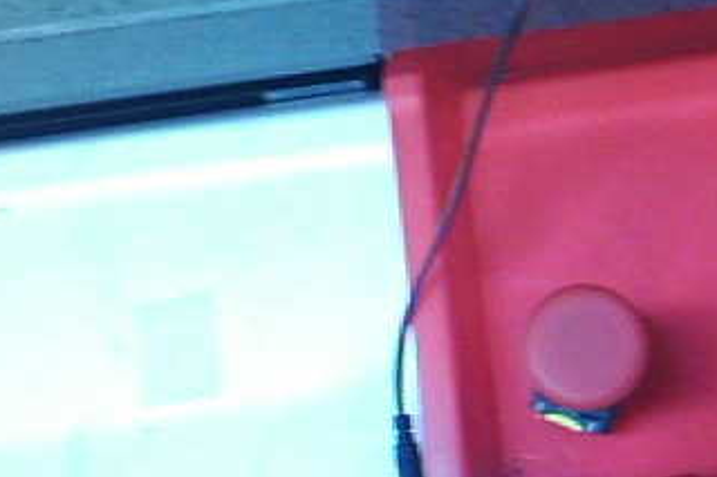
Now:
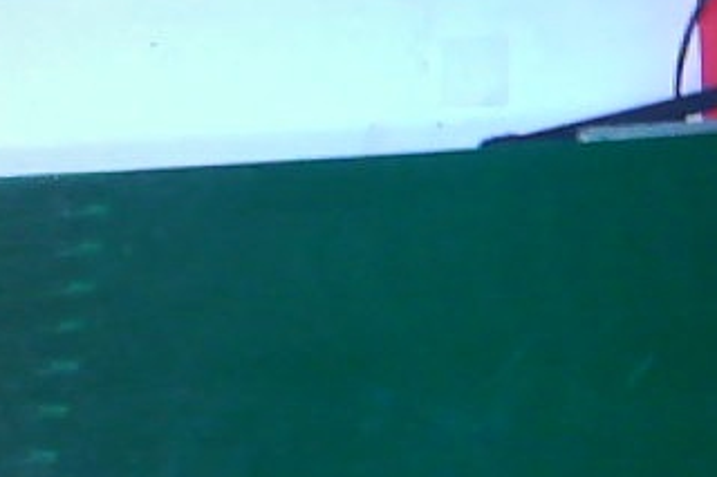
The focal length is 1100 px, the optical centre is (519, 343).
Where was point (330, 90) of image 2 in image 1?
[10, 387]
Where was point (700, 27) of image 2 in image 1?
[415, 329]
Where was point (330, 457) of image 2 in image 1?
out of view
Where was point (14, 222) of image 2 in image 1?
out of view
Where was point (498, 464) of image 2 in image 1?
out of view
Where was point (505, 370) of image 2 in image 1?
out of view
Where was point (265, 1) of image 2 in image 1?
out of view
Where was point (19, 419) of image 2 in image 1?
out of view
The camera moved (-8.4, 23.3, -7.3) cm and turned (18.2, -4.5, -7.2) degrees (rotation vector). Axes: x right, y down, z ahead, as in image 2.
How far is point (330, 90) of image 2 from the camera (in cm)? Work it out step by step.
Match in image 1: (10, 387)
Lens distortion: small
Without the rotation = (10, 387) rotated by (-18.2, 4.5, 7.2) degrees = (63, 683)
Disparity in y = 683 - 90 = 593 px
Pixels from centre = 683 - 343 = 340 px
Depth = (focal length * move down - pixels from centre * move ahead) / disparity = (1100 * 23.3 - 340 * (-7.3)) / 593 = (25630 - (-2482)) / 593 = 28112 / 593 = 47.4 cm
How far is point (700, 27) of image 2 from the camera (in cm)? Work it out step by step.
Match in image 1: (415, 329)
Lens distortion: small
Without the rotation = (415, 329) rotated by (-18.2, 4.5, 7.2) degrees = (479, 679)
Disparity in y = 679 - 27 = 652 px
Pixels from centre = 679 - 343 = 336 px
Depth = (focal length * move down - pixels from centre * move ahead) / disparity = (1100 * 23.3 - 336 * (-7.3)) / 652 = (25630 - (-2452.8)) / 652 = 28082.8 / 652 = 43.1 cm
